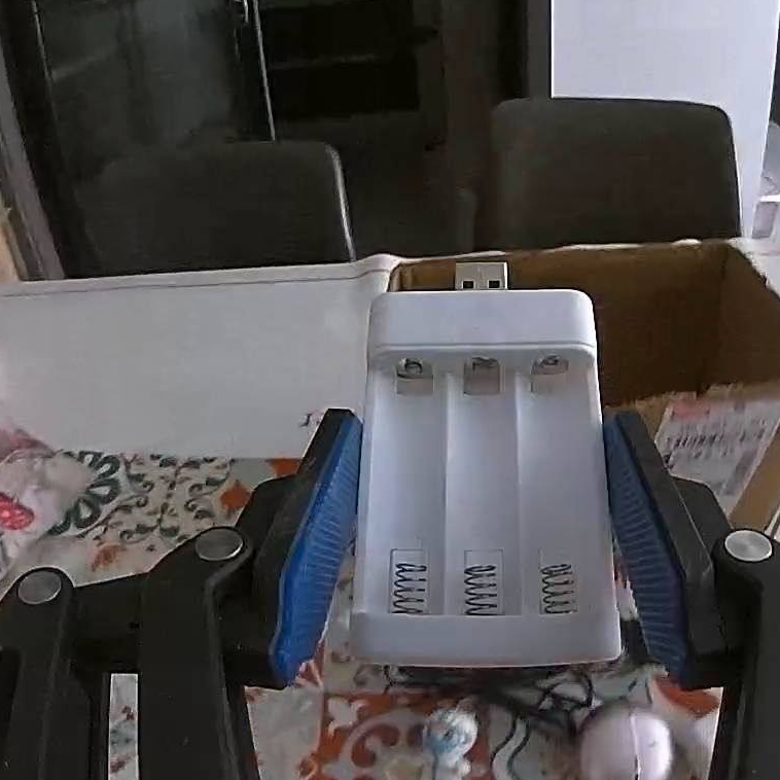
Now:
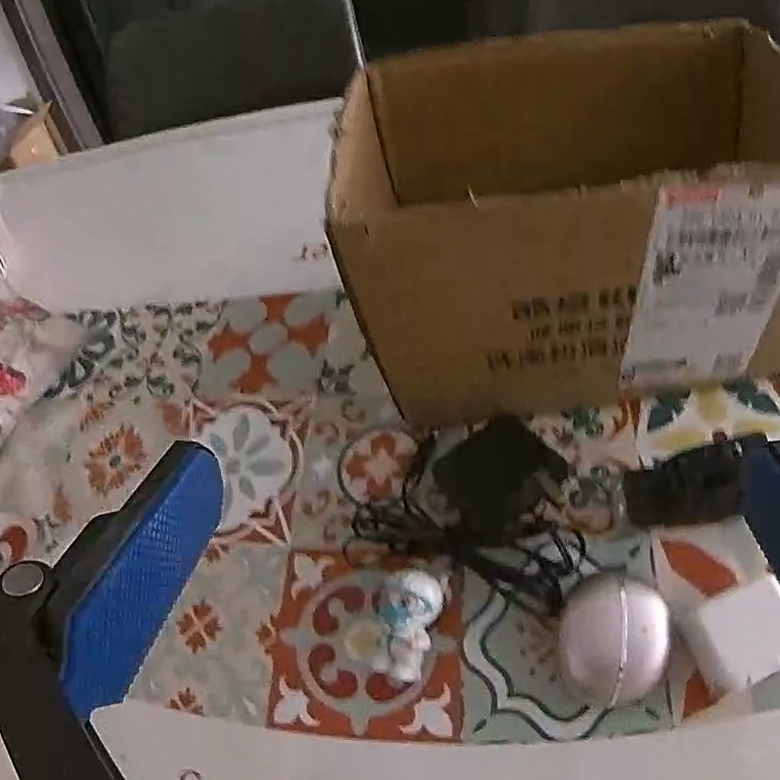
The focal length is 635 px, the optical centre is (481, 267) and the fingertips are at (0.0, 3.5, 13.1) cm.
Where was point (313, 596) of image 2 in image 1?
[350, 734]
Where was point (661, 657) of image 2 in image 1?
[665, 765]
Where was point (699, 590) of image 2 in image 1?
[689, 712]
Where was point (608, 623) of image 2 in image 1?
[621, 741]
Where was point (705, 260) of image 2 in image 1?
[693, 458]
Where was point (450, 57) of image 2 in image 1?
[465, 261]
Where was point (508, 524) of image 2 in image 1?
[529, 666]
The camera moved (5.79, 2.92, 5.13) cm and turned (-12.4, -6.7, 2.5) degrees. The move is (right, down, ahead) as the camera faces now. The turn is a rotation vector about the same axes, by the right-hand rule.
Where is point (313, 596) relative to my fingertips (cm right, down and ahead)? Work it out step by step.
In image 1: (350, 734)
Lens distortion: significant, but it mostly cancels in the depth
Corrected for the turn = (350, 734) rotated by (12.4, 6.7, -2.5) degrees = (452, 547)
Parallax in x = 452 - 313 = 139 px
Pixels from centre = 452 - 481 = -29 px
Depth = (focal length * move right - pixels from centre * move ahead) / parallax = (635 * 5.79 - (-29) * 5.13) / 139 = (3676.65 - (-148.77)) / 139 = 3825.42 / 139 = 27.5 cm
Right of the camera ≈ -8.3 cm
Down from the camera ≈ 16.2 cm
From the fingertips = (right, down, depth) - fingertips = (-8.3, 16.2, 27.5) - (0.0, 3.5, 13.1) = (-8.3, 12.7, 14.4) cm
Between the fingers? no
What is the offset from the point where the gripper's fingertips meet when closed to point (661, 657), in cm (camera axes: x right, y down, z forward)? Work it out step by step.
In image 1: (665, 765)
Lens distortion: too large to triangulate
Depth by eye ≈ 22.2 cm
Right of the camera ≈ 7.5 cm
Down from the camera ≈ 16.3 cm
From the fingertips = (right, down, depth) - fingertips = (7.5, 16.3, 22.2) - (0.0, 3.5, 13.1) = (7.5, 12.8, 9.1) cm
Between the fingers? no
